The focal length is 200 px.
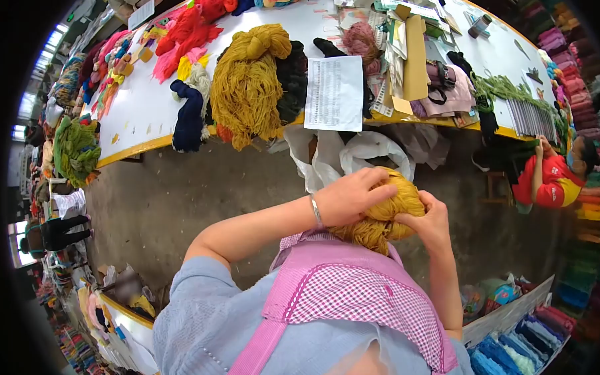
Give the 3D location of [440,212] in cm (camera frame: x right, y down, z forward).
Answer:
(24.5, 4.3, 29.6)

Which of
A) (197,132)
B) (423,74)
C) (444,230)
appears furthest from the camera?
(197,132)

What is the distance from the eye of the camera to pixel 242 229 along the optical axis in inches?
12.32

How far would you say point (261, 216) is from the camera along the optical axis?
33.0cm

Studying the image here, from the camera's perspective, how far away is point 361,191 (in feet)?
1.01

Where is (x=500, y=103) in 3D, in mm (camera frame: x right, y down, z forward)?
(1084, -498, 638)

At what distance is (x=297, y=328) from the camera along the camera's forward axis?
6.58 inches

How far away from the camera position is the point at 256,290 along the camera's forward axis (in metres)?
0.20

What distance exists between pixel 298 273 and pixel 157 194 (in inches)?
73.97

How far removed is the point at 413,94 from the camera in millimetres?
585

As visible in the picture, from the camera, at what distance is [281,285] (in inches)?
8.54

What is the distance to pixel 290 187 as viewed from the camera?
4.734 ft

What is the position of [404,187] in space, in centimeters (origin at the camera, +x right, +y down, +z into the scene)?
(18.2, -0.2, 32.3)

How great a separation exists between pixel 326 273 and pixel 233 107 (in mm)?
540

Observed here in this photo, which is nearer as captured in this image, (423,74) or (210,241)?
(210,241)

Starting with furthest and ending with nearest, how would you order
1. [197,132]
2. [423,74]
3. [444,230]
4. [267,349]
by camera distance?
[197,132] > [423,74] > [444,230] > [267,349]

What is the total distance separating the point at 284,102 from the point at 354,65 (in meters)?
0.30

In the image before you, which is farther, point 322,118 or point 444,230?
point 322,118

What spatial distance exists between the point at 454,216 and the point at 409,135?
0.82 metres

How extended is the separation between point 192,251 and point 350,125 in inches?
25.17

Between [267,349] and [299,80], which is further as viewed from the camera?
[299,80]

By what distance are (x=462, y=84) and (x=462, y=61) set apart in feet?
0.82

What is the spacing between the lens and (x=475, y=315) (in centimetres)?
102.4
